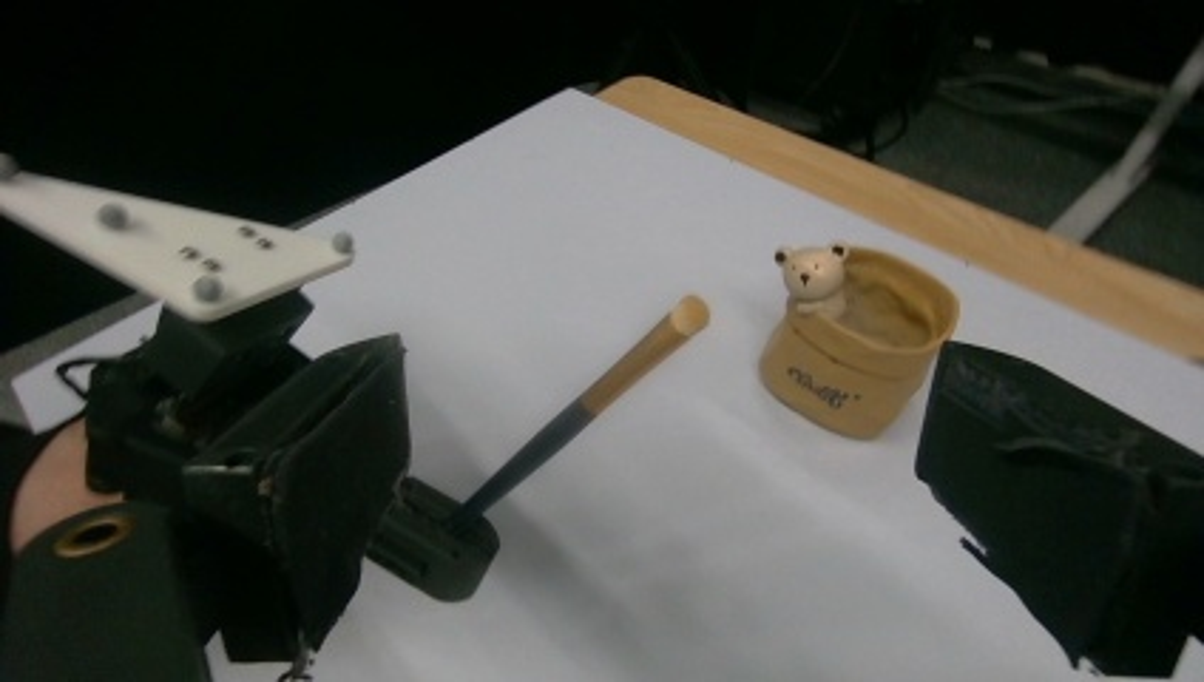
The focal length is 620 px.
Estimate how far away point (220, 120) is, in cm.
82.9
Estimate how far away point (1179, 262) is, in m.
1.288
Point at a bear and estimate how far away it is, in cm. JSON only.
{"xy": [813, 265], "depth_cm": 28.4}
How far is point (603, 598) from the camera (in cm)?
28.8
